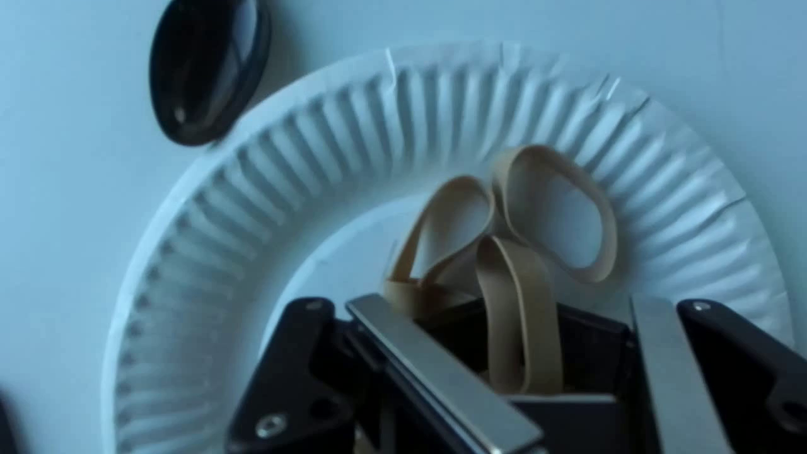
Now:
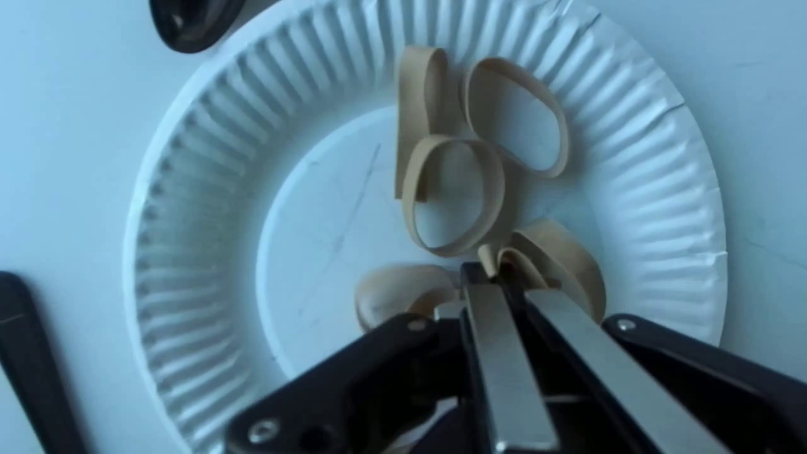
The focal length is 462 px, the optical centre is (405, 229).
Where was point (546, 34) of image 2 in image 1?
[588, 121]
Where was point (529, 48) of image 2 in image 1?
[568, 135]
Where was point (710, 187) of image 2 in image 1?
[777, 292]
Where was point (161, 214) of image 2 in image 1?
[147, 329]
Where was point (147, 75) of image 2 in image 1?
[134, 166]
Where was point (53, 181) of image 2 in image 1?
[25, 285]
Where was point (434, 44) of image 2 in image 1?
[459, 132]
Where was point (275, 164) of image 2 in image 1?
[279, 264]
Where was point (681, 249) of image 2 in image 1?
hidden
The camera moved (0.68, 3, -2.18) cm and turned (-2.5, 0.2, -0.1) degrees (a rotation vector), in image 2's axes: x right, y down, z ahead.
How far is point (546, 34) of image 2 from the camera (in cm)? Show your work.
Match in image 1: (588, 121)
Lens distortion: small
Corrected for the turn = (588, 121) rotated by (2.5, -0.2, 0.1) degrees = (588, 100)
Shift in y = 100 - 34 = 66 px
Pixels from centre = 100 - 229 = -129 px
Depth = (focal length * move down - pixels from centre * move ahead) / shift = (462 * 3 - (-129) * (-2.18)) / 66 = (1386 - 281.22) / 66 = 1104.78 / 66 = 16.7 cm
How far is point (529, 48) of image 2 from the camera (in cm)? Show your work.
Match in image 1: (568, 135)
Lens distortion: small
Corrected for the turn = (568, 135) rotated by (2.5, -0.2, 0.1) degrees = (568, 114)
Shift in y = 114 - 48 = 66 px
Pixels from centre = 114 - 229 = -115 px
Depth = (focal length * move down - pixels from centre * move ahead) / shift = (462 * 3 - (-115) * (-2.18)) / 66 = (1386 - 250.7) / 66 = 1135.3 / 66 = 17.2 cm
